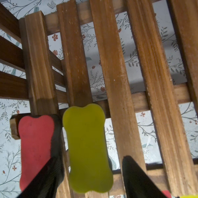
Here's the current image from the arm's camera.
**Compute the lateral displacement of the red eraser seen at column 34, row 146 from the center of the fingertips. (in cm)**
left by 5.2

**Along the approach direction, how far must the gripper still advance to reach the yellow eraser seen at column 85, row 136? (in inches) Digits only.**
0.4

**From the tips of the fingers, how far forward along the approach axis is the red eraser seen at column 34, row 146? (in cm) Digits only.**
1.2

